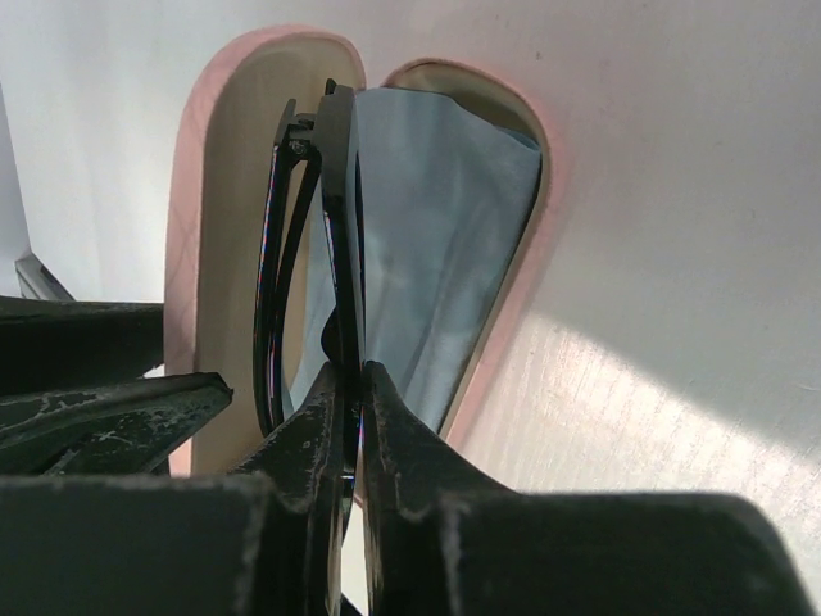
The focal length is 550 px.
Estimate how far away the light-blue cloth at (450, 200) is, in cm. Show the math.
Actual size ≈ 8.7 cm
Edges: (446, 97), (458, 381)
Size in pixels = √((458 - 446)² + (381 - 97)²) = 284 px
Distance from the camera = focal length × actual size / size in pixels = 550 × 8.7 / 284 = 16.8 cm
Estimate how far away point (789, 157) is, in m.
0.106
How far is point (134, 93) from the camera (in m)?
0.300
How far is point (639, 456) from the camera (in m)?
0.145
